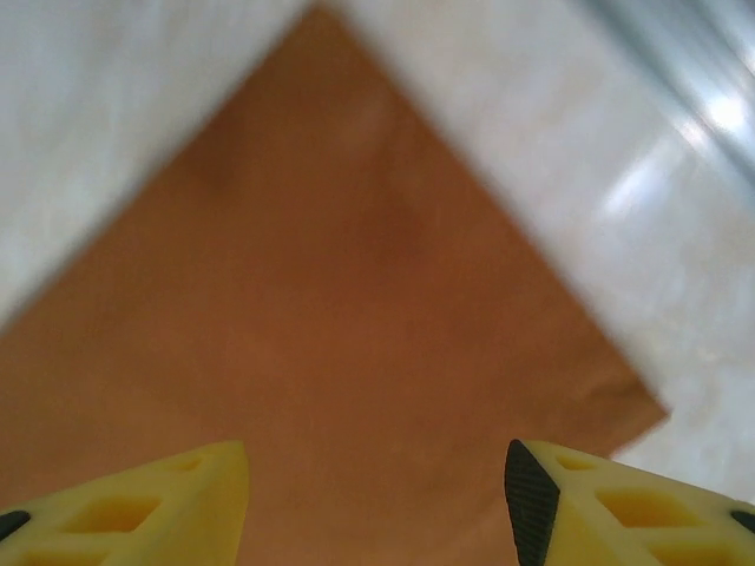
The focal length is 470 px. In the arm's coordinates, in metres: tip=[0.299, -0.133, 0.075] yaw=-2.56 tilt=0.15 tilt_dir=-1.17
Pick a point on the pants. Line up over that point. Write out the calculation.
Pants: pixel (330, 307)
Where the gripper would land: (373, 333)
Error right in the image ≈ -0.014 m
Error up in the image ≈ 0.011 m
Image right, in the arm's axes = (cos(yaw), sin(yaw)) = (cos(-2.56), sin(-2.56)) = (-0.836, -0.549)
Image up, in the arm's axes = (-sin(yaw), cos(yaw)) = (0.549, -0.836)
Move = error right × image right + error up × image up = -0.014 × (-0.836, -0.549) + 0.011 × (0.549, -0.836) = (0.018, -0.002) m
Target = tip + move = (0.299, -0.133) + (0.018, -0.002) = (0.317, -0.135) m
Length of the move = √(0.018² + (-0.002)²) = 0.018 m
Already lined up (within 0.02 m)? 0.018 < 0.02, so yes
